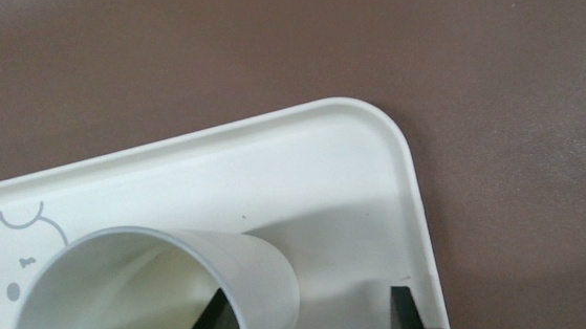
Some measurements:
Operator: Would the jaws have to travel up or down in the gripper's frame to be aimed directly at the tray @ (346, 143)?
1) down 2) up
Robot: 2
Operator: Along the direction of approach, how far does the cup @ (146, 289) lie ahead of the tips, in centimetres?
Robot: 0.9 centimetres.
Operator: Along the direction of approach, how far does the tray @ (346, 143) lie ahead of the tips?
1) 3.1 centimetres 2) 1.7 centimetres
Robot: 1
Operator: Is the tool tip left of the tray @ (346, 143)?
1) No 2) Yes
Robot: 2
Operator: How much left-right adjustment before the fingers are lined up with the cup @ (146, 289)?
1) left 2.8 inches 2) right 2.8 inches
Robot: 1
